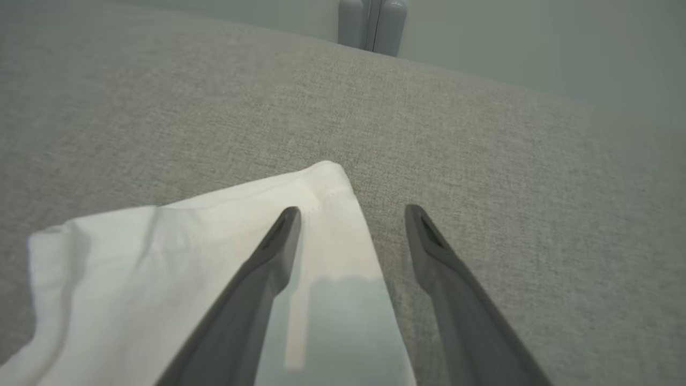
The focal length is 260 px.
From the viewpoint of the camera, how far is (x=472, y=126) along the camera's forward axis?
159 mm

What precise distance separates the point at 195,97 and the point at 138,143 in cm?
3.9

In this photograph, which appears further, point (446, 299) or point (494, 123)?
point (494, 123)

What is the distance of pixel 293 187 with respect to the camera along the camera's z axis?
12.2 centimetres

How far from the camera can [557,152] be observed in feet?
0.513

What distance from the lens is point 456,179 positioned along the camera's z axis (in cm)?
13.9

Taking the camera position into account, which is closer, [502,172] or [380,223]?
[380,223]

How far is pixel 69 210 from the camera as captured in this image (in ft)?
0.369

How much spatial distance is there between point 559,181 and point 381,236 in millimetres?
111

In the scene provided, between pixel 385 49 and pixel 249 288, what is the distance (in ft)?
1.634

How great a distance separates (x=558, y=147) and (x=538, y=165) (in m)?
0.025

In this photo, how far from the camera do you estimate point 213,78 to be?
15.7cm

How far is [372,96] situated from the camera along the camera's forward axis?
0.532ft

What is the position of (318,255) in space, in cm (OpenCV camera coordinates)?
(-1.0, 2.7, 11.3)

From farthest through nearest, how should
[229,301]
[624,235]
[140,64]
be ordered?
[140,64] → [624,235] → [229,301]

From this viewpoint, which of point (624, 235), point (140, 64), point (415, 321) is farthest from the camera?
point (140, 64)

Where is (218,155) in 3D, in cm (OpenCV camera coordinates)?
(-6.2, -1.8, 13.1)

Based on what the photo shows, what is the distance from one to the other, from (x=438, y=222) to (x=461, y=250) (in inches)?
0.63

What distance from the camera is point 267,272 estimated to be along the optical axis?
7.7cm

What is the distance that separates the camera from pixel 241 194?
0.122 m

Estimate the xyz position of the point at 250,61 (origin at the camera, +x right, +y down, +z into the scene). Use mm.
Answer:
(-58, -83, 167)

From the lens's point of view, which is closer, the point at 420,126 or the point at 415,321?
the point at 415,321

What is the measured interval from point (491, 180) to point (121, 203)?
181mm
